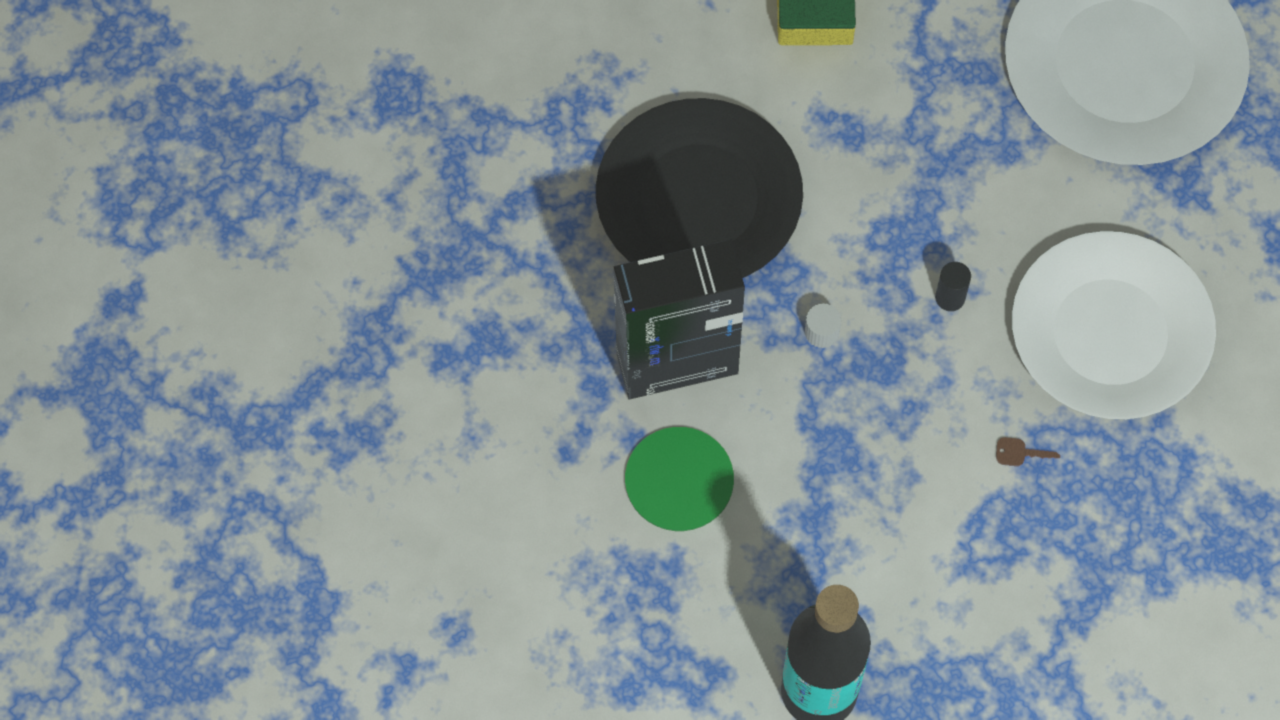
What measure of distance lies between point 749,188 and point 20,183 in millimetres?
609

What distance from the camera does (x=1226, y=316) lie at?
2.25 meters

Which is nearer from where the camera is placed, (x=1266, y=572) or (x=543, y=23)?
(x=1266, y=572)

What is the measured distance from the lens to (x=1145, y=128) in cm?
230.8

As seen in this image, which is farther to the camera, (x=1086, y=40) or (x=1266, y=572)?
(x=1086, y=40)

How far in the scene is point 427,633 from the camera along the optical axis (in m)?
2.16

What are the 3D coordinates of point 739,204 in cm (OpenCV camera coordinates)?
(8.3, -12.9, 228.8)

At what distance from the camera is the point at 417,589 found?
217.1cm

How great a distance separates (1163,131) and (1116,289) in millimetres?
149

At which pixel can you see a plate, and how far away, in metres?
(699,183), 2.295 metres

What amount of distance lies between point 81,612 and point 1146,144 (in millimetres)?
950

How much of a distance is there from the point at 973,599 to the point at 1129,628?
123mm

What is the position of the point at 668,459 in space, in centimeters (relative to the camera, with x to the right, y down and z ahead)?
(2.3, 8.0, 220.6)

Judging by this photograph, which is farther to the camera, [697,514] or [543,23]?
[543,23]

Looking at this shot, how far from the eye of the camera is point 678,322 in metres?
2.10

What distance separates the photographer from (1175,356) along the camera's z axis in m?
2.23

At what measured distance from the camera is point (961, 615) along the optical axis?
7.088 feet

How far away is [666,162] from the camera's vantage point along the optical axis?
7.555 feet
